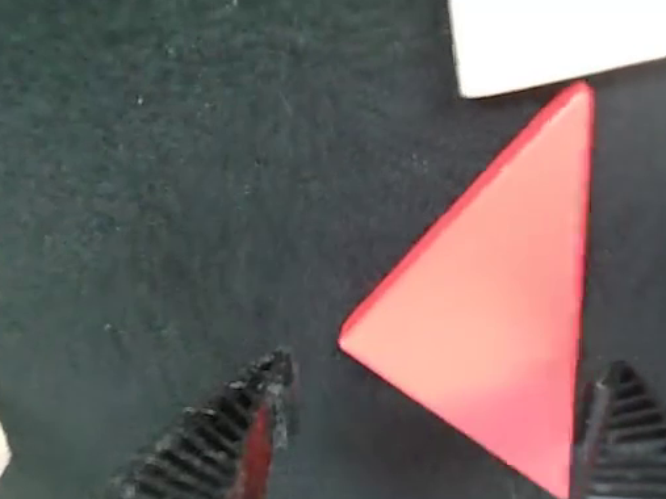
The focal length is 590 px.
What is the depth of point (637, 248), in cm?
12.5
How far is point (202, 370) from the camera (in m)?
0.15
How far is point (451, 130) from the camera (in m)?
0.12
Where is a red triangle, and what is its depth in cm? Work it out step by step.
Location: (472, 326)
Opposite edges: (387, 277), (581, 291)
Span in the image = √((581 - 387)² + (291 - 277)²) = 195 px
Physical span ≈ 4.1 cm
Depth = focal length · physical span / span in the image = 590 · 4.1 / 195 = 12.4 cm
